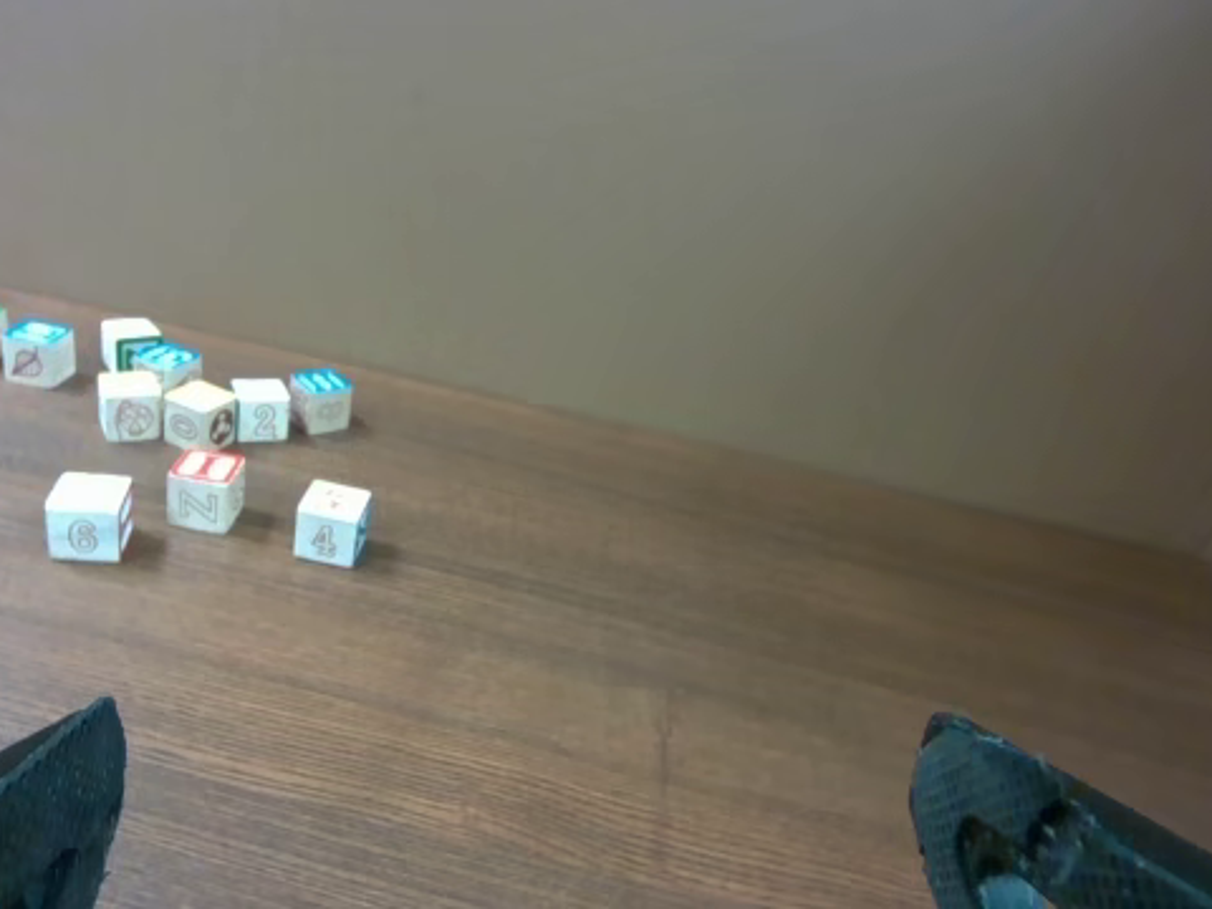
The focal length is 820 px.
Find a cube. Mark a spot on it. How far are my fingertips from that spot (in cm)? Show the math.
Where the fingertips would meet: pixel (518, 752), depth ≈ 9.5 cm
Cube: pixel (87, 503), depth ≈ 36.3 cm
Ahead = object depth − fingertip depth = 36.3 − 9.5 = 26.8 cm
Right of the fingertips ≈ -19.3 cm
Down from the fingertips ≈ -1.2 cm
Distance = √(ahead² + right² + down²) = √(26.8² + (-19.3)² + (-1.2)²) = 33.0 cm
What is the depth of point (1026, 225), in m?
0.547
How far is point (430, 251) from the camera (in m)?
0.591
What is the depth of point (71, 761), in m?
0.084
